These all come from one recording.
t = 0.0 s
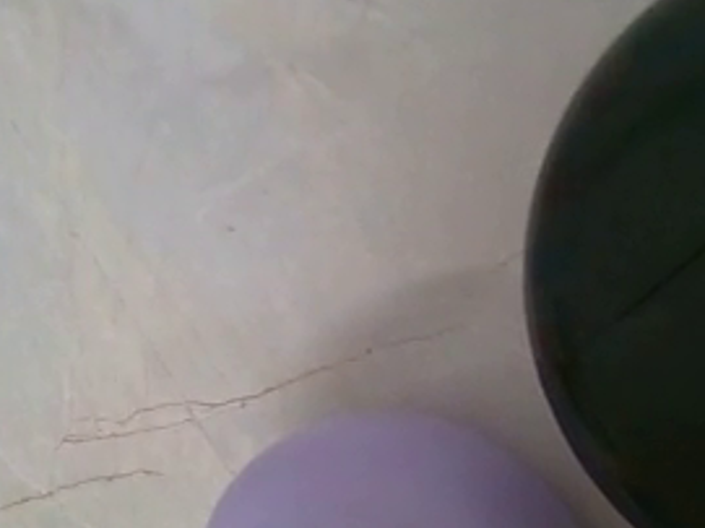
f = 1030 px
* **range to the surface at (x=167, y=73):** 12.9 centimeters
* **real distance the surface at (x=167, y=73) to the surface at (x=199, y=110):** 0.6 centimeters
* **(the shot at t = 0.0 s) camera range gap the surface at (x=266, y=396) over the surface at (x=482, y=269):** 2.2 centimeters
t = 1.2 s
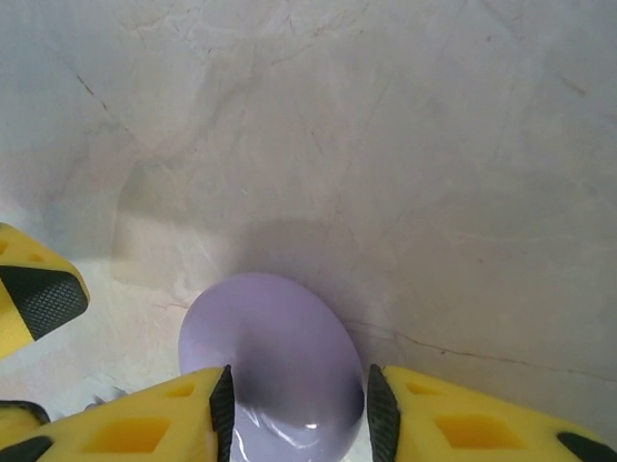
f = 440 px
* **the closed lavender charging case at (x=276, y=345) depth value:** 9.2 centimeters
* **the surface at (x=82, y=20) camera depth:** 12.4 centimeters
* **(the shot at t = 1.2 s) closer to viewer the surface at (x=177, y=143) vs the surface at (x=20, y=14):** the surface at (x=177, y=143)
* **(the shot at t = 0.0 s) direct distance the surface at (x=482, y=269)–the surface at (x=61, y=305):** 7.1 centimeters
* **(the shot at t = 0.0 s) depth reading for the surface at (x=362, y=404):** 11.7 centimeters
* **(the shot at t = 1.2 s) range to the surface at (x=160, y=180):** 12.4 centimeters
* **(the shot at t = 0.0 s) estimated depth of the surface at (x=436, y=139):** 10.5 centimeters
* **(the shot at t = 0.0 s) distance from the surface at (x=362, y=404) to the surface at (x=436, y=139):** 3.1 centimeters
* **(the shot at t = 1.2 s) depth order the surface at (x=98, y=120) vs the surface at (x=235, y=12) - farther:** the surface at (x=98, y=120)
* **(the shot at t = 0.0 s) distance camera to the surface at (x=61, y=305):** 15.0 centimeters
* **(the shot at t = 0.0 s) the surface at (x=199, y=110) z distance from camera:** 12.7 centimeters
